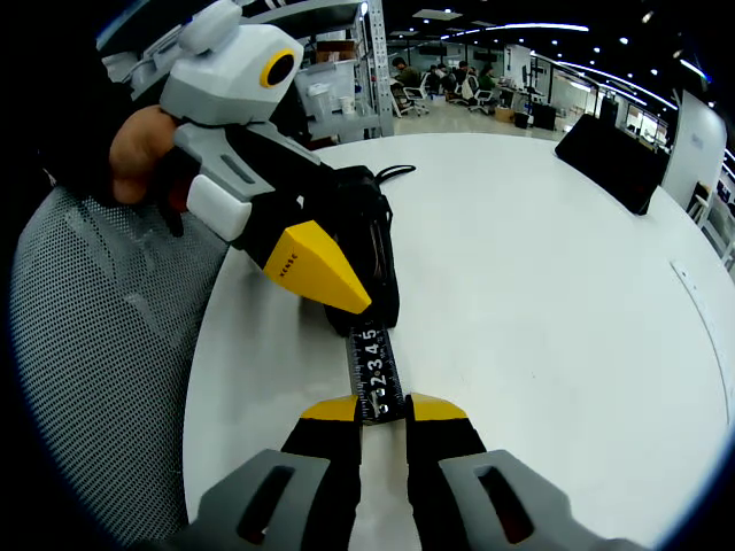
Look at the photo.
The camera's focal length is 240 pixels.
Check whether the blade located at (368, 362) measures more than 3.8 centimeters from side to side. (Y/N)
N
